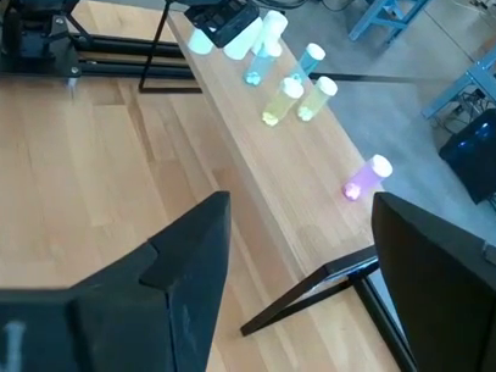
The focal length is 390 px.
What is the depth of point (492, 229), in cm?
272.4
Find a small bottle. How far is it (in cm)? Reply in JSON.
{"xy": [291, 89], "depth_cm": 45.0}
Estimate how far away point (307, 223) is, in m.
0.41
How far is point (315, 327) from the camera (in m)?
0.51
